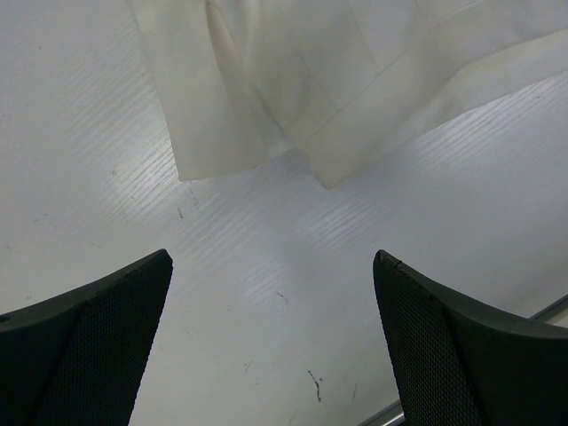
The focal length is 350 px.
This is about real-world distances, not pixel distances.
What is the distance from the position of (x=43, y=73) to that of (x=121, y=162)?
0.070 metres

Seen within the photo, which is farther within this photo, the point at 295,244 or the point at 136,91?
the point at 295,244

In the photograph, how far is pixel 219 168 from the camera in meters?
0.246

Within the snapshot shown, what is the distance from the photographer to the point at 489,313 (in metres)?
0.081

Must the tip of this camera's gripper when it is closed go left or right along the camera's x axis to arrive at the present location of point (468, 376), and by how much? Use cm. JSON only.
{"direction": "right", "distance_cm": 4.4}

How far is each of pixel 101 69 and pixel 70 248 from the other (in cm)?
13.1

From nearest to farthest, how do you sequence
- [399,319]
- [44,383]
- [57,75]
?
[44,383], [399,319], [57,75]

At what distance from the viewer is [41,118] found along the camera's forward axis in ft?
0.741

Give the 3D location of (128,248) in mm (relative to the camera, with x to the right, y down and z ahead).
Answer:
(-117, 24, 262)

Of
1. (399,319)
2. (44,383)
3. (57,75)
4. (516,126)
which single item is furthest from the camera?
(516,126)

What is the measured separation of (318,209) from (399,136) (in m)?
0.078

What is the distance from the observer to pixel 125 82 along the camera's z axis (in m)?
0.222

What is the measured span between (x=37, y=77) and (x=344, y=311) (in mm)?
278

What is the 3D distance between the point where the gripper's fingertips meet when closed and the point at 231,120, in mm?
122

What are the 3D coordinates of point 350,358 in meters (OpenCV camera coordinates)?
(0.060, 0.129, 0.314)

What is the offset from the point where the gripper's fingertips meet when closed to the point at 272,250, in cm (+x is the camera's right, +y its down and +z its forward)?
(-0.3, 1.0, 12.1)

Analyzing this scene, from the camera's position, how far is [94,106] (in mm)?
226

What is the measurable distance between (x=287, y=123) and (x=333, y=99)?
0.035 meters

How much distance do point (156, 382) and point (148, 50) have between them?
10.63 inches

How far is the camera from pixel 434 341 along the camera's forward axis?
0.284 ft

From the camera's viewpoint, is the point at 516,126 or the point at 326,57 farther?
the point at 516,126

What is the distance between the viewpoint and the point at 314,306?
0.292 meters

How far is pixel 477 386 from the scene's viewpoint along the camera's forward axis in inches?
2.65

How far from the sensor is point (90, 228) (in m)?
0.254

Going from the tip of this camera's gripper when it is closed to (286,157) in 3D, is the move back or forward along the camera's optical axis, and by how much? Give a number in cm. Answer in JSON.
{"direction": "forward", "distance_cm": 9.7}

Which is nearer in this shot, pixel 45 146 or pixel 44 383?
pixel 44 383

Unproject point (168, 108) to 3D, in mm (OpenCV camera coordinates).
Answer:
(-76, -71, 229)
